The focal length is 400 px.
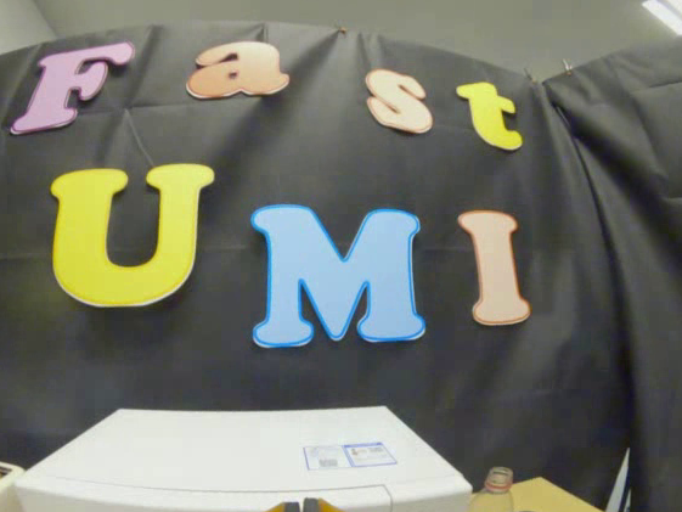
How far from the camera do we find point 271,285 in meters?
0.760

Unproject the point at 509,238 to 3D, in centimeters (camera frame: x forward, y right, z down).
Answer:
(96.6, 44.9, -6.8)

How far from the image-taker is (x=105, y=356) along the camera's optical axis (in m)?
0.632

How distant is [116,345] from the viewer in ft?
2.116

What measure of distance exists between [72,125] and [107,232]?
1.219 feet

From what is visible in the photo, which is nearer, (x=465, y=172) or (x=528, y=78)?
(x=465, y=172)

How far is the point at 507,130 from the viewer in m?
1.135

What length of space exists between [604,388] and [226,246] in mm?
1048

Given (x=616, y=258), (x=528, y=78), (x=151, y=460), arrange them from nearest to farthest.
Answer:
(x=151, y=460)
(x=616, y=258)
(x=528, y=78)

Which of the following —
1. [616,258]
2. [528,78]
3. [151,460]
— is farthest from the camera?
[528,78]

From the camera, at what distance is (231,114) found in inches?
34.80

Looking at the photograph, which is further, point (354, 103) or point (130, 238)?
point (354, 103)

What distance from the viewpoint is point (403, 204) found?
35.95 inches

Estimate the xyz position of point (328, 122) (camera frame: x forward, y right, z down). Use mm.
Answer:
(946, -24, -395)

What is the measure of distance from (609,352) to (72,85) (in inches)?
66.15

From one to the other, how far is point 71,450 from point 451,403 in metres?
0.757

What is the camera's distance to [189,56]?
3.106ft

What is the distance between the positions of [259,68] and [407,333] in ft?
2.949

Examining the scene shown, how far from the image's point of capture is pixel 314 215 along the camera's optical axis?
82.5cm

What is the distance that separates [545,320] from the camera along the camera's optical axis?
35.41 inches

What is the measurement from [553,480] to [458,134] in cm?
111.4

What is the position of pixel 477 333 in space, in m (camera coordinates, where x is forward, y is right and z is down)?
(0.864, 0.328, 0.198)
